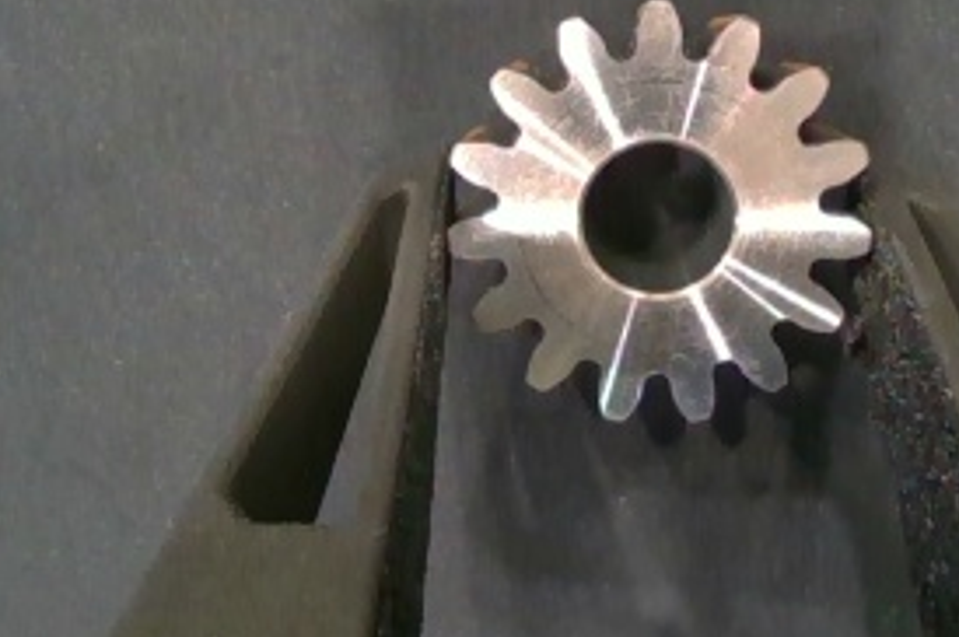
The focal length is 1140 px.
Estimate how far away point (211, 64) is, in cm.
13.5
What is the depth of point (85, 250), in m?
0.14
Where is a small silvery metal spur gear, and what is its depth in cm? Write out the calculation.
Position in the image: (659, 229)
Edge pixels: (661, 1), (661, 372)
Span in pixels = 372 - 1 = 371 px
Real span ≈ 3.9 cm
Depth = focal length * real span / span in pixels = 1140 * 3.9 / 371 = 12.0 cm
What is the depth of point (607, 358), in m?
0.12
